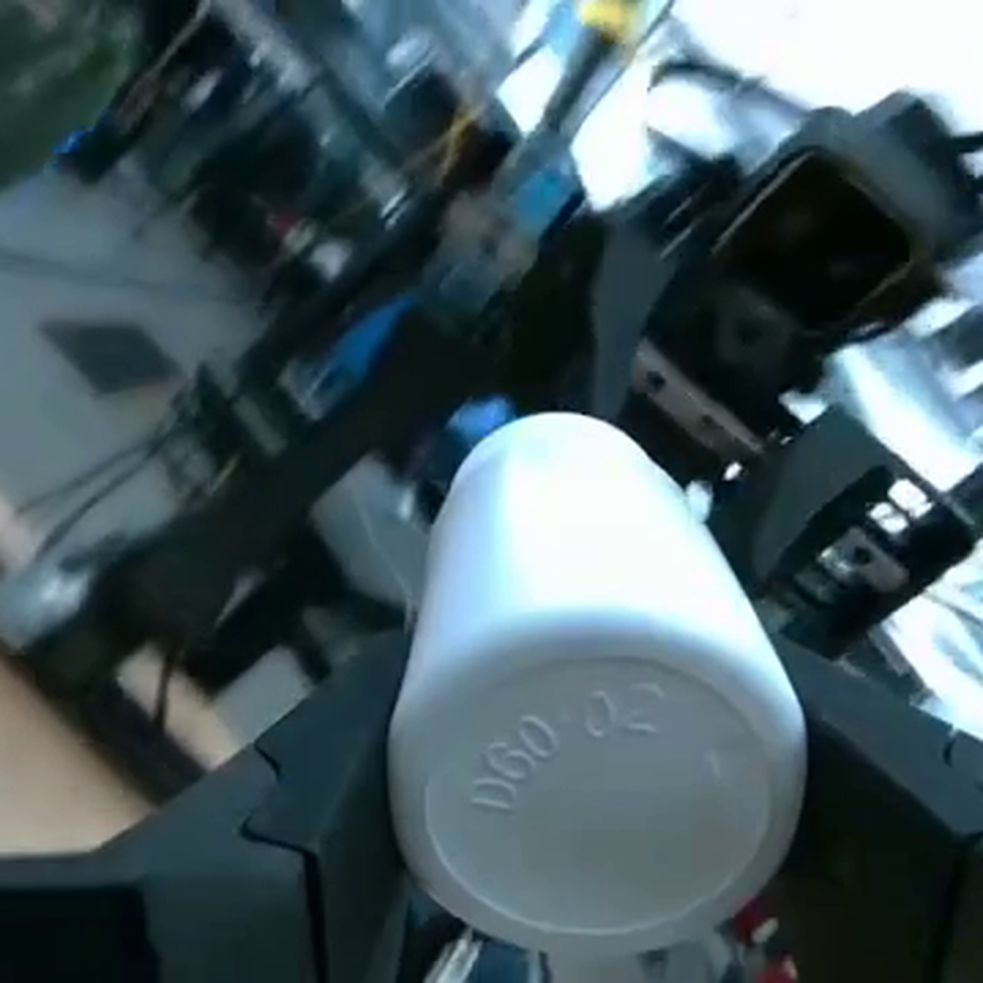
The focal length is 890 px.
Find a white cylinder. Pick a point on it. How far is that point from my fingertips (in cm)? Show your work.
Where the fingertips would meet: at (561, 654), depth ≈ 11.0 cm
White cylinder: at (596, 738), depth ≈ 8.1 cm
Ahead = object depth - fingertip depth = 8.1 - 11.0 = -2.9 cm
Right of the fingertips ≈ 0.1 cm
Down from the fingertips ≈ 0.3 cm
Straight-line distance = sqrt(ahead^2 + right^2 + down^2) = sqrt((-2.9)^2 + 0.1^2 + 0.3^2) = 2.9 cm
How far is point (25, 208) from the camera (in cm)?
468.1
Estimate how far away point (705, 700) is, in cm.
7.8
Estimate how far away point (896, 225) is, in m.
0.234
